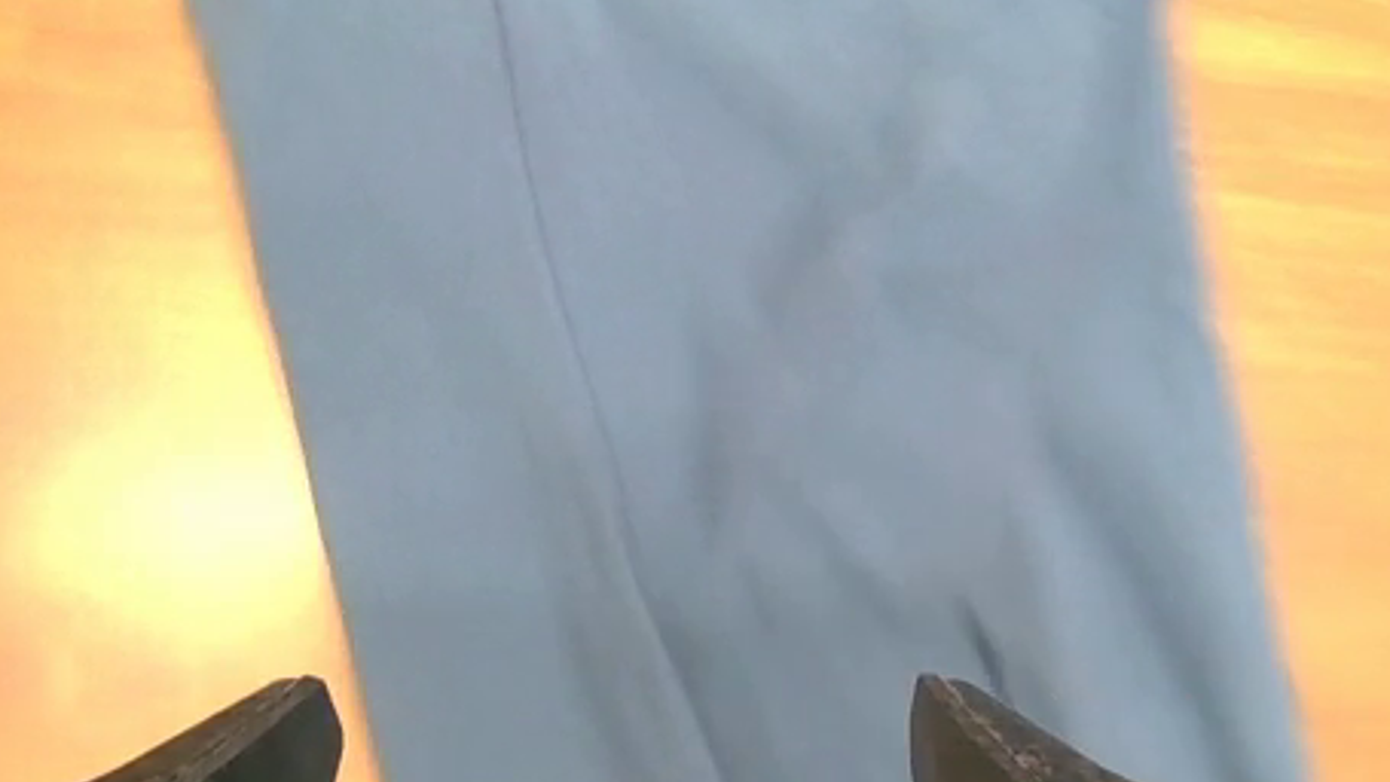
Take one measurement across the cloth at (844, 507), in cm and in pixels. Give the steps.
True span ≈ 27.3 cm
Endpoints: (340, 591), (1238, 442)
Span in pixels = sqrt((1238 - 340)^2 + (591 - 442)^2) = 910 px
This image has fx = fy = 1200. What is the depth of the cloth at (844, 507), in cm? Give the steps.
Depth = focal length * true span / span in pixels = 1200 * 27.3 / 910 = 36.0 cm
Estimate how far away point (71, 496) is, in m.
0.321
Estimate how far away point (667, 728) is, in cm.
34.1
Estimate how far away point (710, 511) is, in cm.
33.9
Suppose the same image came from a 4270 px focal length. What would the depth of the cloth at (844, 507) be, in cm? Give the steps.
Depth = focal length * true span / span in pixels = 4270 * 27.3 / 910 = 128.1 cm
